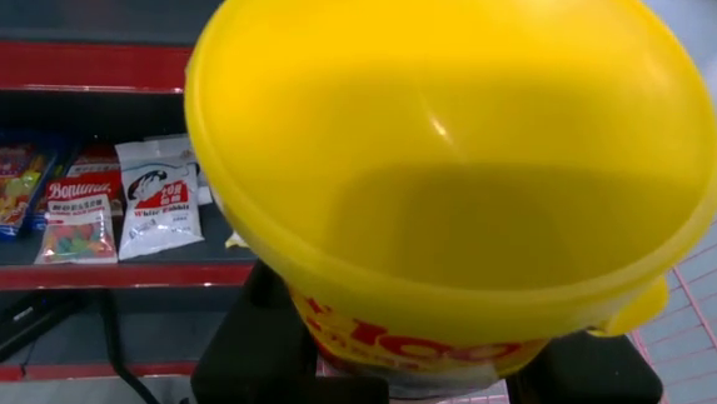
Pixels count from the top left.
The point at <104, 31> sits 36.4 centimeters from the camera.
The point at <29, 275> and the point at <35, 294> sit about 43.7 centimeters from each other.
Of the two, the point at <35, 294> and the point at <173, 234>, the one nearest the camera is the point at <173, 234>.
The vector from the point at <10, 225> to the point at <130, 322> has a length of 43.1 centimeters.
The point at <38, 135> and the point at <104, 31> sit about 59.3 centimeters from each other.
Relative to the point at <10, 225>, the point at <130, 322> is further back by 34.2 centimeters.
The distance between the lens and the point at <29, 275> is 69.2 centimeters.
